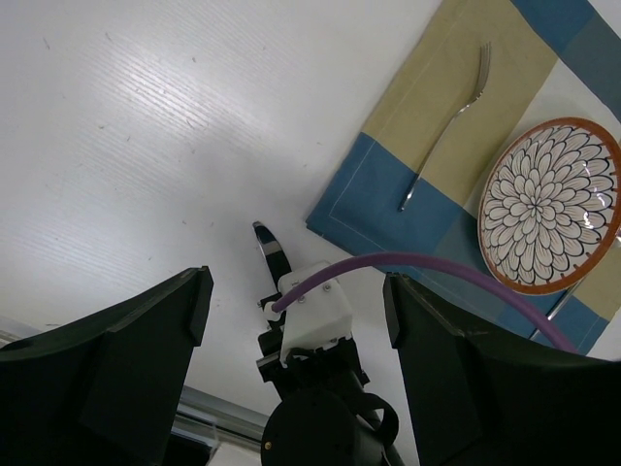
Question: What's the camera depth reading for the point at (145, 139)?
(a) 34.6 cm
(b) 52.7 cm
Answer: (a) 34.6 cm

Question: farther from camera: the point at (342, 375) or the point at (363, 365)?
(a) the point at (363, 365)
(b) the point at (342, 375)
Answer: (a) the point at (363, 365)

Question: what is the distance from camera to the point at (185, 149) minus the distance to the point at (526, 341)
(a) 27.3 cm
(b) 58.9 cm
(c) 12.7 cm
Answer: (a) 27.3 cm

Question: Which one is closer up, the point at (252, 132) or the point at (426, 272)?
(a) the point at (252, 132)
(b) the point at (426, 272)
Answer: (a) the point at (252, 132)

